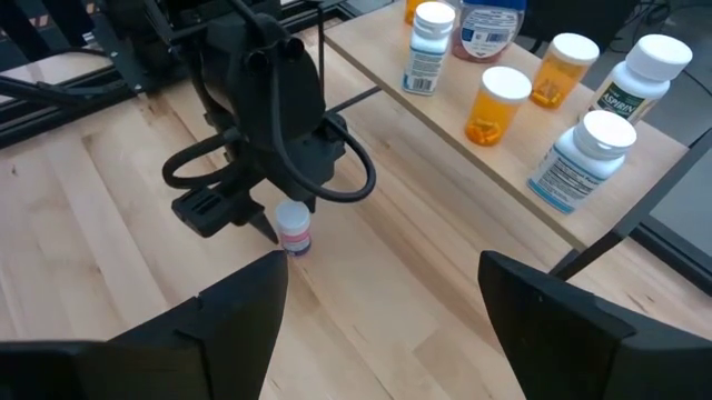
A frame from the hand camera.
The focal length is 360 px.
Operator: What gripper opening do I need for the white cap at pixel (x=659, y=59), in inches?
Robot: 1.7
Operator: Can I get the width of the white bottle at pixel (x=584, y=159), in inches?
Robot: 1.9
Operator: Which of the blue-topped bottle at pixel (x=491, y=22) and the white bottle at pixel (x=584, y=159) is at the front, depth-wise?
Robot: white bottle
